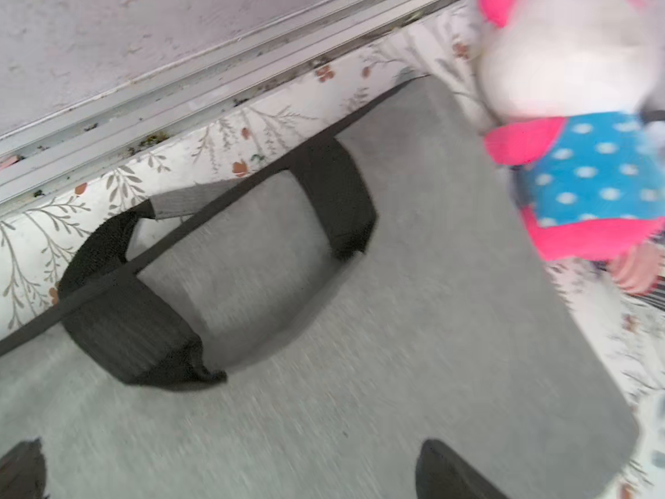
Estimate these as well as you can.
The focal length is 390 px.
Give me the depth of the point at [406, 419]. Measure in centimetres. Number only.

23.1

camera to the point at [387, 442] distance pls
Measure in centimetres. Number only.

22.3

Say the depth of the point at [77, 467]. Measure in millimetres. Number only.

157

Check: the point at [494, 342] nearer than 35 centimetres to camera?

yes

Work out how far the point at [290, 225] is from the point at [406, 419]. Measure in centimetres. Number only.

11.9

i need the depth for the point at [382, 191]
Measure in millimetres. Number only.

242

